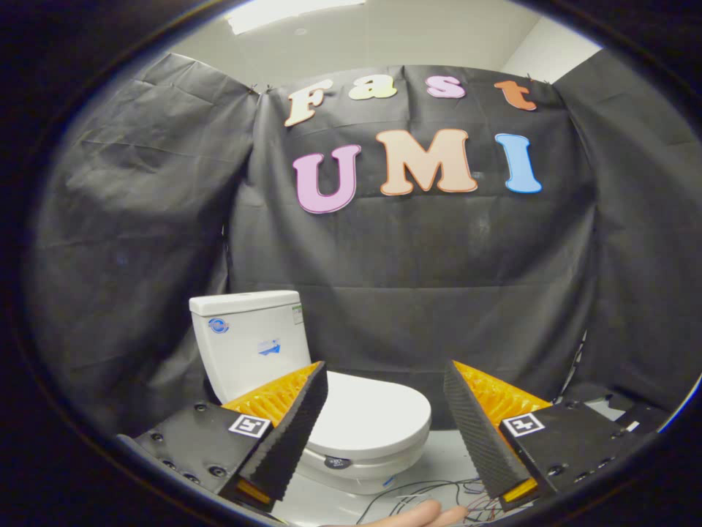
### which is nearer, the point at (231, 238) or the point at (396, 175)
the point at (396, 175)

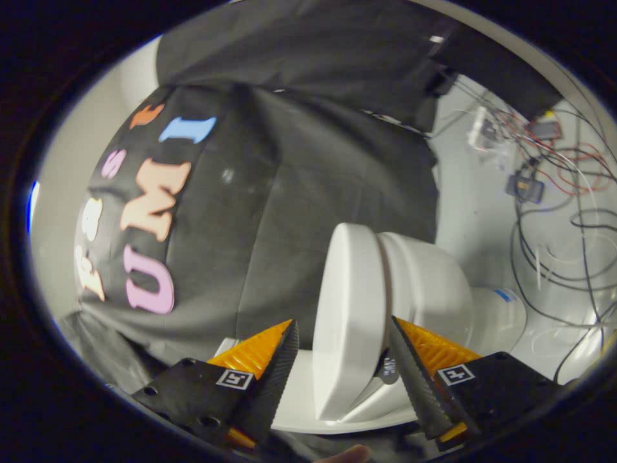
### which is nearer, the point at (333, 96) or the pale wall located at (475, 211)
the pale wall located at (475, 211)

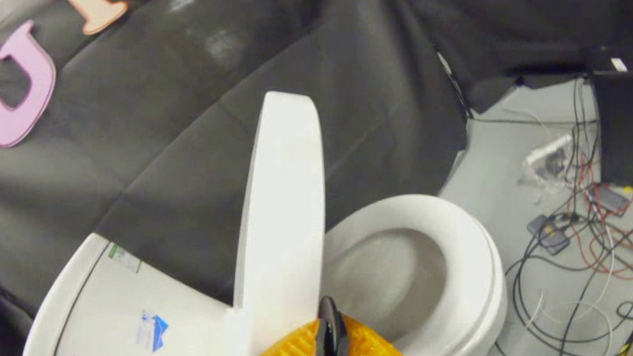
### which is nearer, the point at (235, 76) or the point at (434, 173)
the point at (235, 76)

